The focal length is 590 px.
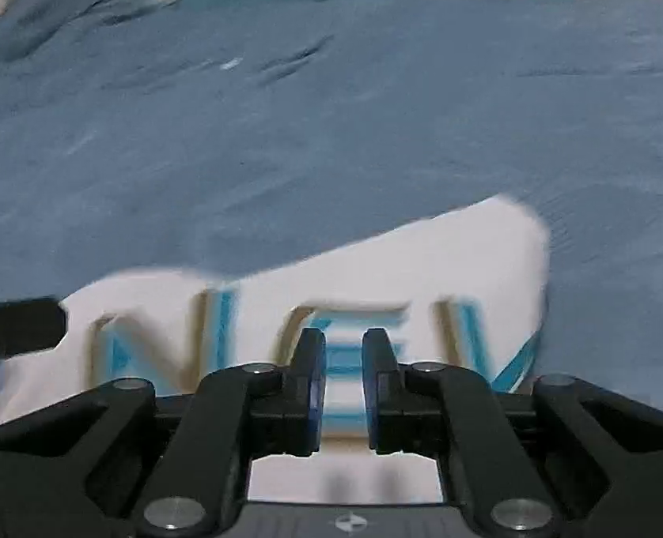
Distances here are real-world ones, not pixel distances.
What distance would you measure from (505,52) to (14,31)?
3.552 ft

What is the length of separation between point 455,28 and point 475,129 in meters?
0.461

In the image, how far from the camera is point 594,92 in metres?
0.589

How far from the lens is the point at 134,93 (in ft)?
2.737

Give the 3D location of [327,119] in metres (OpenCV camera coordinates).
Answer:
(-0.005, -0.157, 0.615)

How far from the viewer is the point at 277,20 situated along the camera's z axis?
43.54 inches

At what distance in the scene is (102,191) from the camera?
0.539 metres

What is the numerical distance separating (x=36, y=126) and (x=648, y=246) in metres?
0.775

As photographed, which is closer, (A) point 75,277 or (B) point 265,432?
(B) point 265,432

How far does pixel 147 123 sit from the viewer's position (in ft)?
2.306

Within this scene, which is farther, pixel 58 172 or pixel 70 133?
pixel 70 133

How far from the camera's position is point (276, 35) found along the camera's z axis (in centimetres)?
100.9

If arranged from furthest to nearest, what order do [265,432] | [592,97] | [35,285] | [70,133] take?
[70,133] → [592,97] → [35,285] → [265,432]

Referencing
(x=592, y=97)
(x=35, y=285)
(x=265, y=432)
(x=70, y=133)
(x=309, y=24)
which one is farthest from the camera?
(x=309, y=24)

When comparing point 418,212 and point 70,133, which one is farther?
point 70,133

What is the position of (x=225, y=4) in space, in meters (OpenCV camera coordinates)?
(-0.446, -1.070, 2.231)

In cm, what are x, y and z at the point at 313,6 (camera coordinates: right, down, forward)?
(-4.2, -55.7, 118.1)

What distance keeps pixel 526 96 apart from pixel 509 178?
0.205 metres

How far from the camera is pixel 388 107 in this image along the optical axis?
62.0 cm

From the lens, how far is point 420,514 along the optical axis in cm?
6.1

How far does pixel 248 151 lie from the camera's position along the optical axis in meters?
0.567

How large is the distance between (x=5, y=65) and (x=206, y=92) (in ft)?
2.255

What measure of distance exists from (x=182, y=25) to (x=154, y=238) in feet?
2.911
